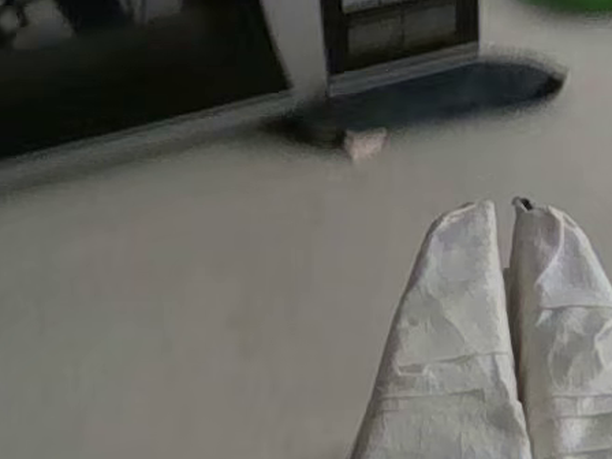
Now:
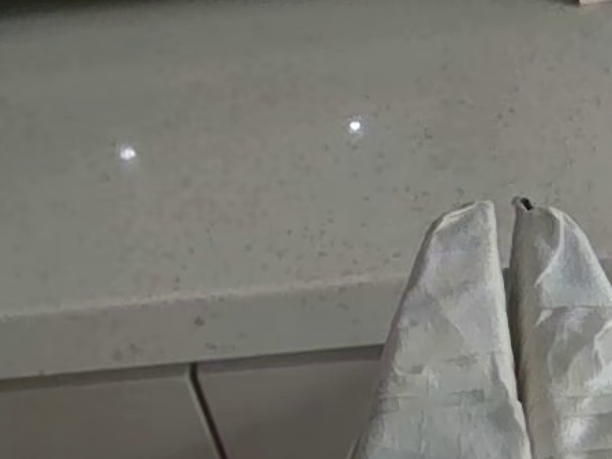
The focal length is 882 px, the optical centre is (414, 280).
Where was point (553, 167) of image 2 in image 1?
[351, 330]
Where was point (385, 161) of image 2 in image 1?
[196, 352]
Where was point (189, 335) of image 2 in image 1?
out of view
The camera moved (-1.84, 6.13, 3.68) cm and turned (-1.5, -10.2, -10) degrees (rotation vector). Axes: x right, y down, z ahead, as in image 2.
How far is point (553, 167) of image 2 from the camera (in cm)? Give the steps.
Match in image 1: (351, 330)
Lens distortion: small
Without the rotation = (351, 330) rotated by (1.5, 10.2, 10) degrees = (502, 309)
Parallax in y = 309 - 167 = 142 px
Pixels from centre = 309 - 280 = 29 px
Depth = (focal length * move down - pixels from centre * move ahead) / parallax = (882 * 6.13 - 29 * 3.68) / 142 = (5406.66 - 106.72) / 142 = 5299.94 / 142 = 37.3 cm
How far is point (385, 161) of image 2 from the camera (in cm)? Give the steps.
Match in image 1: (196, 352)
Lens distortion: small
Without the rotation = (196, 352) rotated by (1.5, 10.2, 10) degrees = (350, 303)
Parallax in y = 303 - 161 = 142 px
Pixels from centre = 303 - 280 = 23 px
Depth = (focal length * move down - pixels from centre * move ahead) / parallax = (882 * 6.13 - 23 * 3.68) / 142 = (5406.66 - 84.64) / 142 = 5322.02 / 142 = 37.5 cm
